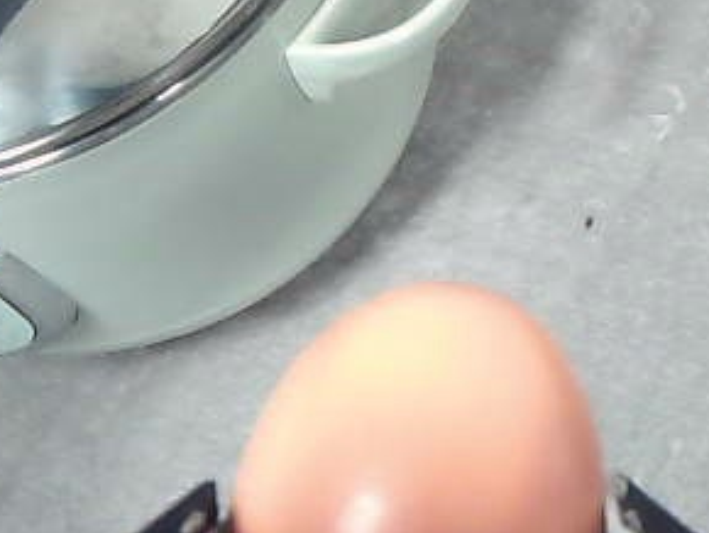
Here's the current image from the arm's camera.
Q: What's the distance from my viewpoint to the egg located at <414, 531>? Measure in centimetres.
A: Roughly 10.6 centimeters.
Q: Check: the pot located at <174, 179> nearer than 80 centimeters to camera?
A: Yes.
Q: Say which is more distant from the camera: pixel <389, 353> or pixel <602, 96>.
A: Pixel <602, 96>.
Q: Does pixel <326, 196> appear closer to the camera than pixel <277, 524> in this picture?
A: No.
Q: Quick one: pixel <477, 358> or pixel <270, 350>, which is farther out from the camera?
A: Pixel <270, 350>.
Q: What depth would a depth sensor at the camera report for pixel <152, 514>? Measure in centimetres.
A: Roughly 37.7 centimeters.
